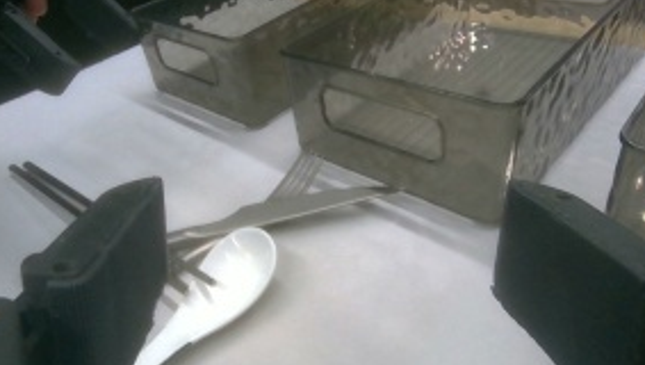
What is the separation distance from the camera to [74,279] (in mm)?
63

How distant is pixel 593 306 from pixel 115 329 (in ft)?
0.24

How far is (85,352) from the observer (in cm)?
6.6

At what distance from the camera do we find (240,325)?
24.2cm

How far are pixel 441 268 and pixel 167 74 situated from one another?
0.977 feet

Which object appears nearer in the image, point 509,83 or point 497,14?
point 509,83

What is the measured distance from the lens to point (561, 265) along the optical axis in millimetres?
84

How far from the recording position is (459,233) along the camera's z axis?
0.28 m

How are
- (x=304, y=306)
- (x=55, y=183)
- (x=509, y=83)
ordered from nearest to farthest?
(x=304, y=306), (x=55, y=183), (x=509, y=83)

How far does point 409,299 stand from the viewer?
0.24m

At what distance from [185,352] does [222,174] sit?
143 millimetres

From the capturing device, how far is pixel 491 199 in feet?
0.87

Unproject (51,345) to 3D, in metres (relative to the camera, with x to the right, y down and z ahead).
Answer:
(-0.037, 0.022, 0.064)

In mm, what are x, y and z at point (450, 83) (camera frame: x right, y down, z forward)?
(101, -80, 404)

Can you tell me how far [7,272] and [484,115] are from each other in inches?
11.24

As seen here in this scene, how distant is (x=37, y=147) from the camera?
1.335 feet

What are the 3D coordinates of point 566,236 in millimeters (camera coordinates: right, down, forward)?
(39, 9, 83)

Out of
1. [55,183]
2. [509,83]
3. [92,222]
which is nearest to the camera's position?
[92,222]

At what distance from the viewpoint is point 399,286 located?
0.25m

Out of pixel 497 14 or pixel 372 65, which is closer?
pixel 372 65

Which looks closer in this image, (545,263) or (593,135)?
(545,263)

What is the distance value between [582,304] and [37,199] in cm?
36.3

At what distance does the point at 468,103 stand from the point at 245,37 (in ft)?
0.57
